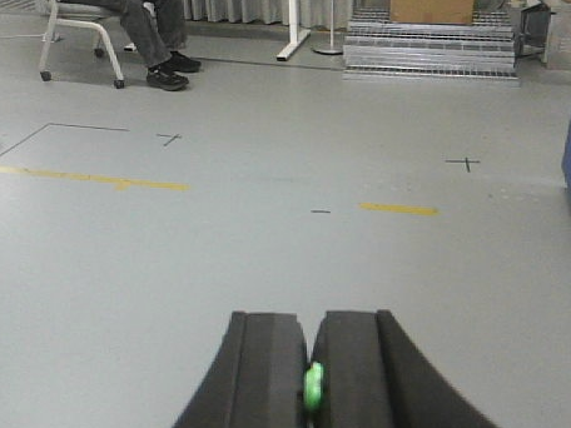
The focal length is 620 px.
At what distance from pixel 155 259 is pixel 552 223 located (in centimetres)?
131.3

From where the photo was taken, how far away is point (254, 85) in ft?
10.939

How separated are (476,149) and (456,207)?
1.699 feet

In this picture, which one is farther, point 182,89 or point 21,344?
point 182,89

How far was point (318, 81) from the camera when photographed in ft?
11.062

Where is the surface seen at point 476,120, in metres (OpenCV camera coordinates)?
(0.890, -0.437, 2.840)

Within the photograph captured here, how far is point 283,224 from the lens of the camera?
2.106m

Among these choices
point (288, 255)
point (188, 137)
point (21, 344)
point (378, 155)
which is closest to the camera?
point (21, 344)

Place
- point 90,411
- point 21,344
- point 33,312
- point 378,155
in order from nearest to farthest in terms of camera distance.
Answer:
point 90,411 → point 21,344 → point 33,312 → point 378,155

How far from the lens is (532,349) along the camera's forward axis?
5.086 ft

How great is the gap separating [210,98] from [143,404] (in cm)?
201.5

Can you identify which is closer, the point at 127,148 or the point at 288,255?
the point at 288,255

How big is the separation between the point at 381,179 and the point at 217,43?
213.6 centimetres

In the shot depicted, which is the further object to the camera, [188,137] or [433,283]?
[188,137]

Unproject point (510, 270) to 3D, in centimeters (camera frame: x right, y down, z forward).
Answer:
(67.3, 17.1, 183.7)

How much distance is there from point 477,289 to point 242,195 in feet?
3.035

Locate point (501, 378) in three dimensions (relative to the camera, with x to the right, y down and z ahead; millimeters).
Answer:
(514, 392, 1474)

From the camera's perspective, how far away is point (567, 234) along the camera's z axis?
1.998 m

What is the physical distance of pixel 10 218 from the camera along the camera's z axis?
2.195 metres

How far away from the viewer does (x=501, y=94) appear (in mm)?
3139

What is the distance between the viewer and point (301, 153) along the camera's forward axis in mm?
2585

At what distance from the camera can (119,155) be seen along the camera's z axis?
2.609 m

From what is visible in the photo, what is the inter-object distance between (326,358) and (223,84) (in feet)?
11.029
